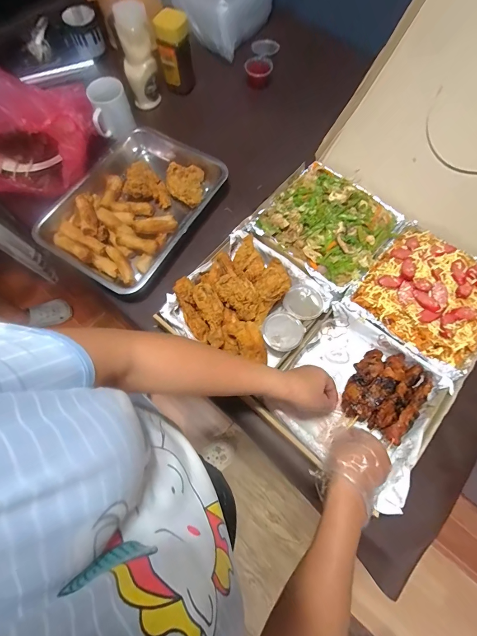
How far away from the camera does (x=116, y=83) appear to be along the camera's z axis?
0.668m

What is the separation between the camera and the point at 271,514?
111.4cm

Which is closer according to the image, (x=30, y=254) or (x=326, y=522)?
(x=326, y=522)

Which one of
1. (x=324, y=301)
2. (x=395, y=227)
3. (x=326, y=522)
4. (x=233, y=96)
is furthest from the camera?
(x=233, y=96)

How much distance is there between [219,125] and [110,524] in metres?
1.113

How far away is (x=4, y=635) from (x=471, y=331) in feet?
2.015

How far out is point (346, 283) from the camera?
0.555 meters

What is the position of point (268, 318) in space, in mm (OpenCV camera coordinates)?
(53, 0, 526)

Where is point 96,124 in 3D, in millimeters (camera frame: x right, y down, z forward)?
(-307, -420, 659)

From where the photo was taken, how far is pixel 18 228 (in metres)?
1.185

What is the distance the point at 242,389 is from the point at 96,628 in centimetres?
24.5

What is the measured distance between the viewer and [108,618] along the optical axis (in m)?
0.171

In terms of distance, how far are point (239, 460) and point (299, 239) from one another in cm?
96.3

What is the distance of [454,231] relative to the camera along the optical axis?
0.621 metres

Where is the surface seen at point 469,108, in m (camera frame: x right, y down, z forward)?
(0.442, -0.401, 0.581)

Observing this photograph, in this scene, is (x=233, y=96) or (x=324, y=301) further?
(x=233, y=96)

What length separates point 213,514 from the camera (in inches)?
11.83

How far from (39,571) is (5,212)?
1297mm

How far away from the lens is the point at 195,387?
355 millimetres

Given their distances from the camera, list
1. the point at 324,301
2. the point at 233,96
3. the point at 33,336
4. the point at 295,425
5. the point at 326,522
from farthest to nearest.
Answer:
1. the point at 233,96
2. the point at 324,301
3. the point at 295,425
4. the point at 326,522
5. the point at 33,336

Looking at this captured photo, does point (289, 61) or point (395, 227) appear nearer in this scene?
point (395, 227)

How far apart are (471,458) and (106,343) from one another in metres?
0.573

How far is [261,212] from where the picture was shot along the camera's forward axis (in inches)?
23.78
